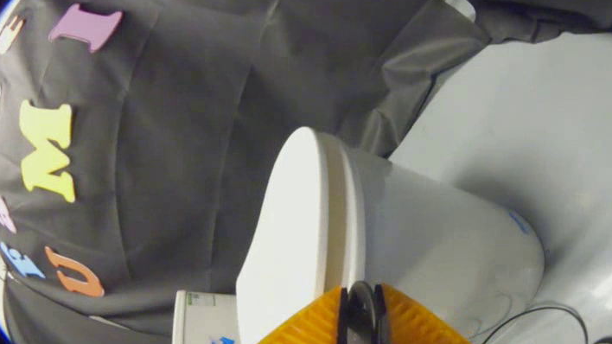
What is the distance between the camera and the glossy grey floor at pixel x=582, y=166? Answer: The glossy grey floor at pixel x=582, y=166 sits about 10.1 inches away.
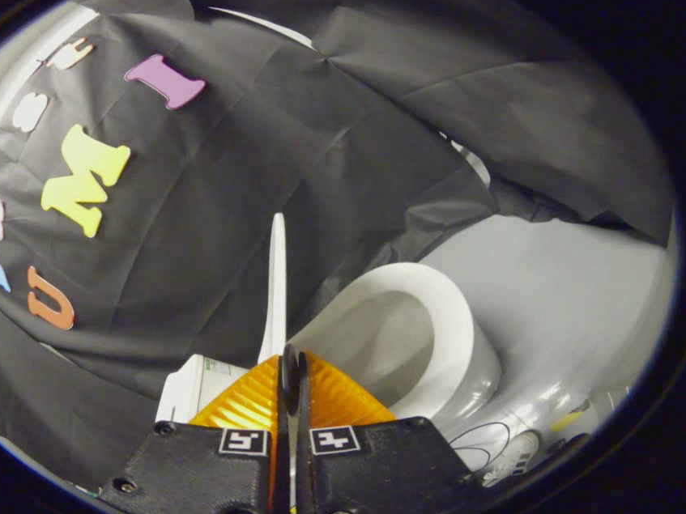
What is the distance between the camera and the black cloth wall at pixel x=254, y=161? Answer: The black cloth wall at pixel x=254, y=161 sits about 32.3 inches away.
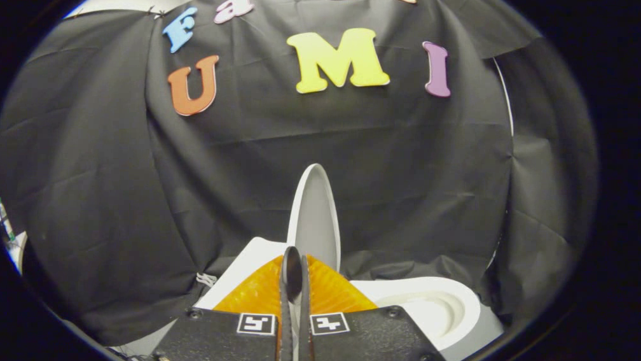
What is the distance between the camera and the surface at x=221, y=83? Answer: The surface at x=221, y=83 sits about 31.4 inches away.
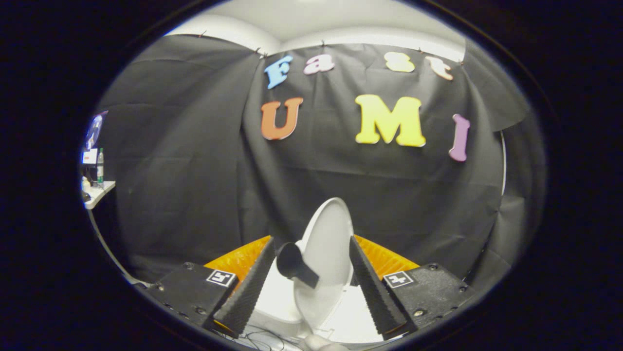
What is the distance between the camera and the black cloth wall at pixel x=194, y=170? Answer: The black cloth wall at pixel x=194, y=170 sits about 34.8 inches away.
